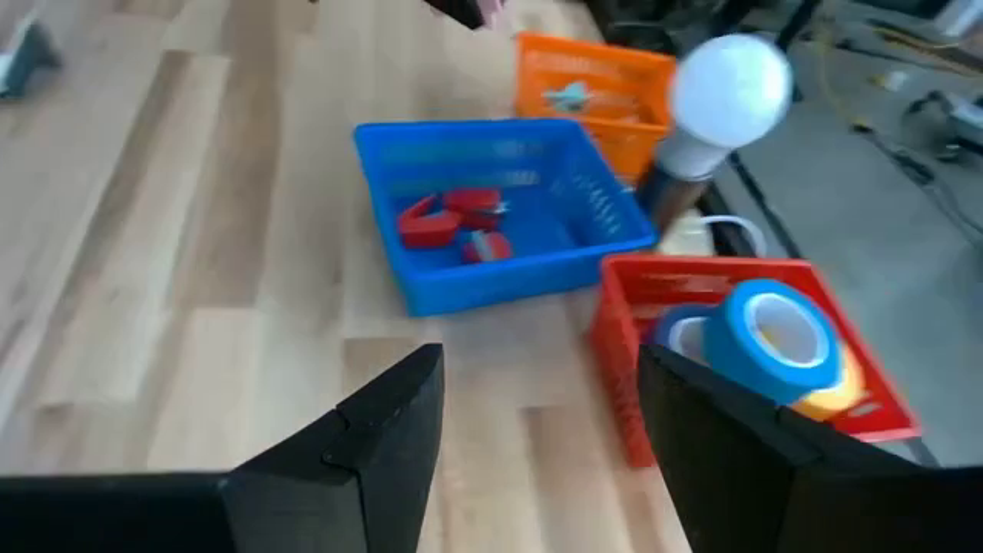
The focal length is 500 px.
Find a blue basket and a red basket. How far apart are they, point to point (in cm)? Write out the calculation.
Blue basket: pixel (575, 221), depth ≈ 34.8 cm
Red basket: pixel (650, 283), depth ≈ 29.4 cm
Difference across the image ≈ 5.6 cm
Depth difference = 34.8 - 29.4 = 5.4 cm
Distance = sqrt(difference across the image^2 + depth difference^2) = sqrt(5.6^2 + 5.4^2) = 7.8 cm
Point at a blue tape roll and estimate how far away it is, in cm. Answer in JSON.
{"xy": [765, 317], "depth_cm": 26.2}
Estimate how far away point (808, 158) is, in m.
2.400
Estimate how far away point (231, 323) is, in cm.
25.4
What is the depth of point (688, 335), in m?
0.260
